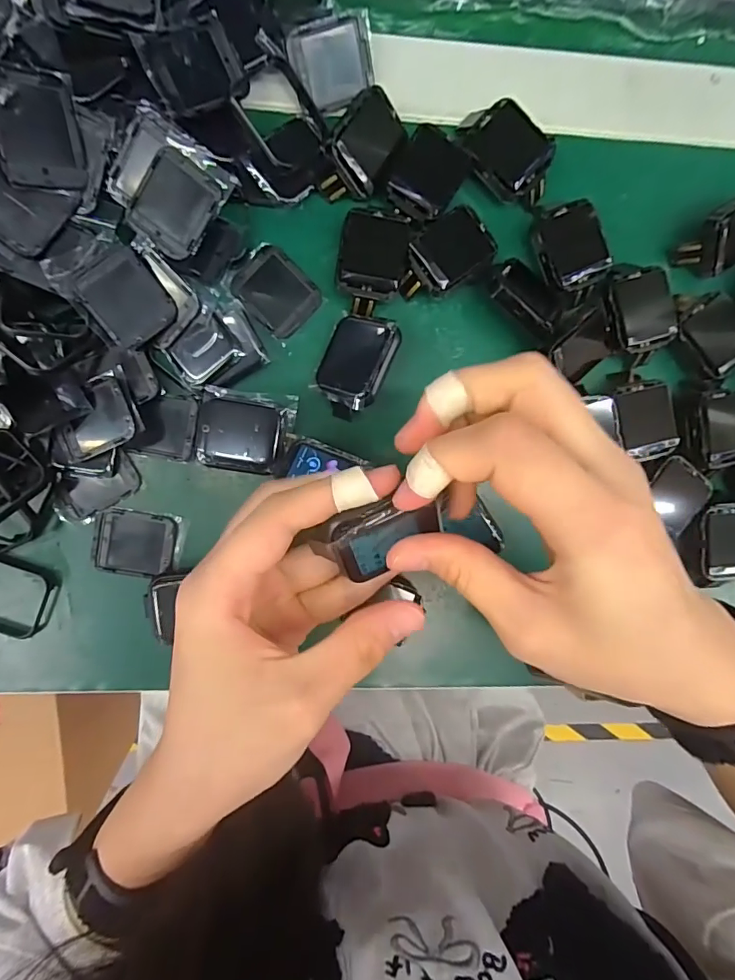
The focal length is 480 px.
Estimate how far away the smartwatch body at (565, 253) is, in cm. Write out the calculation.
Edges: (542, 210), (576, 304)
Physical size ≈ 5.2 cm
Apparent size = √((576 − 542)² + (304 − 210)²) = 100 px
Depth = focal length × physical size ÷ apparent size = 480 × 5.2 ÷ 100 = 25.0 cm
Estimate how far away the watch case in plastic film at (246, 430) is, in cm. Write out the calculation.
Edges: (197, 417), (293, 429)
Physical size ≈ 4.9 cm
Apparent size = √((293 − 197)² + (429 − 417)²) = 97 px
Depth = focal length × physical size ÷ apparent size = 480 × 4.9 ÷ 97 = 24.2 cm
